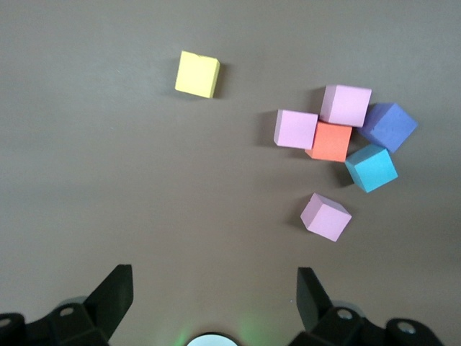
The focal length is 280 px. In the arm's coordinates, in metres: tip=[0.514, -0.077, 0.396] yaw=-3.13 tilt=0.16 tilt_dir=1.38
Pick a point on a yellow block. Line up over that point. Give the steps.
Yellow block: pixel (199, 70)
Going straight down, the gripper lands at: (233, 159)
Gap right in the picture ≈ -0.051 m
Gap up in the picture ≈ 0.161 m
Picture right, in the arm's axes = (cos(yaw), sin(yaw)) = (cos(-3.13), sin(-3.13)) = (-1.000, -0.012)
Picture up, in the arm's axes = (-sin(yaw), cos(yaw)) = (0.012, -1.000)
Move = gap right × picture right + gap up × picture up = -0.051 × (-1.000, -0.012) + 0.161 × (0.012, -1.000) = (0.053, -0.160) m
New position = tip + move = (0.514, -0.077) + (0.053, -0.160) = (0.567, -0.237) m
Length of the move = √(0.053² + (-0.160)²) = 0.169 m
Already lined up (within 0.02 m)? 0.169 ≥ 0.02, so no
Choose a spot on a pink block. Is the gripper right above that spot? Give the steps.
Pink block: pixel (325, 218)
Going straight down, the gripper lands at: (233, 159)
Gap right in the picture ≈ 0.172 m
Gap up in the picture ≈ -0.105 m
Picture right, in the arm's axes = (cos(yaw), sin(yaw)) = (cos(-3.13), sin(-3.13)) = (-1.000, -0.012)
Picture up, in the arm's axes = (-sin(yaw), cos(yaw)) = (0.012, -1.000)
Move = gap right × picture right + gap up × picture up = 0.172 × (-1.000, -0.012) + (-0.105) × (0.012, -1.000) = (-0.173, 0.103) m
New position = tip + move = (0.514, -0.077) + (-0.173, 0.103) = (0.341, 0.026) m
Length of the move = √((-0.173)² + 0.103²) = 0.201 m
Lined up (within 0.02 m)? 0.201 ≥ 0.02, so no
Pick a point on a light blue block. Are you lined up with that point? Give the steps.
Light blue block: pixel (370, 166)
Going straight down, the gripper lands at: (233, 159)
Gap right in the picture ≈ 0.245 m
Gap up in the picture ≈ -0.006 m
Picture right, in the arm's axes = (cos(yaw), sin(yaw)) = (cos(-3.13), sin(-3.13)) = (-1.000, -0.012)
Picture up, in the arm's axes = (-sin(yaw), cos(yaw)) = (0.012, -1.000)
Move = gap right × picture right + gap up × picture up = 0.245 × (-1.000, -0.012) + (-0.006) × (0.012, -1.000) = (-0.245, 0.003) m
New position = tip + move = (0.514, -0.077) + (-0.245, 0.003) = (0.269, -0.074) m
Length of the move = √((-0.245)² + 0.003²) = 0.245 m
Lined up (within 0.02 m)? 0.245 ≥ 0.02, so no
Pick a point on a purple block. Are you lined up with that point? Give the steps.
Purple block: pixel (295, 127)
Going straight down, the gripper lands at: (233, 159)
Gap right in the picture ≈ 0.109 m
Gap up in the picture ≈ 0.064 m
Picture right, in the arm's axes = (cos(yaw), sin(yaw)) = (cos(-3.13), sin(-3.13)) = (-1.000, -0.012)
Picture up, in the arm's axes = (-sin(yaw), cos(yaw)) = (0.012, -1.000)
Move = gap right × picture right + gap up × picture up = 0.109 × (-1.000, -0.012) + 0.064 × (0.012, -1.000) = (-0.108, -0.065) m
New position = tip + move = (0.514, -0.077) + (-0.108, -0.065) = (0.406, -0.142) m
Length of the move = √((-0.108)² + (-0.065)²) = 0.126 m
Lined up (within 0.02 m)? 0.126 ≥ 0.02, so no
